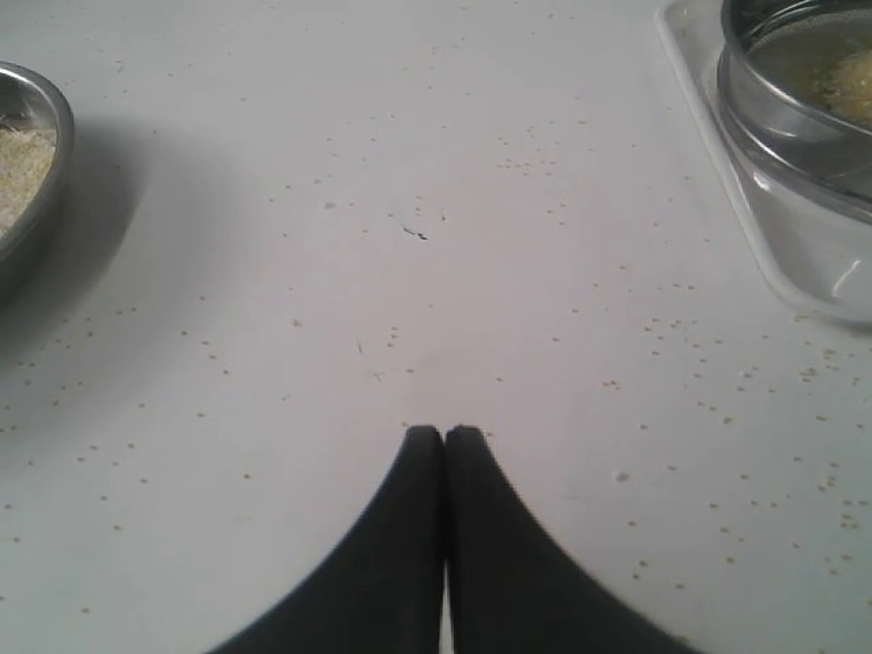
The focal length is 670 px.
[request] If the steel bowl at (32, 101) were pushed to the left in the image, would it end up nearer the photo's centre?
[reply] no
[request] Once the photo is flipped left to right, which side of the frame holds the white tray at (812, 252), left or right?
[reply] left
